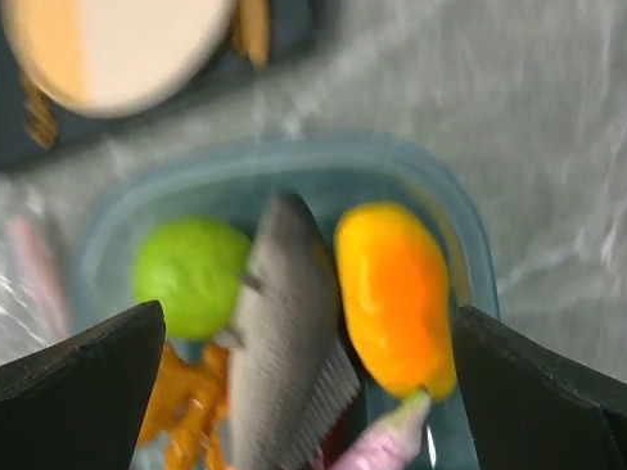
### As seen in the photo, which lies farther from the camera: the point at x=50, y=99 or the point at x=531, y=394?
The point at x=50, y=99

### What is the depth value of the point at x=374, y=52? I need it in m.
0.345 m

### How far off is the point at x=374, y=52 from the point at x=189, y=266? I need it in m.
0.189 m

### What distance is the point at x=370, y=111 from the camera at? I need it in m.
0.343 m

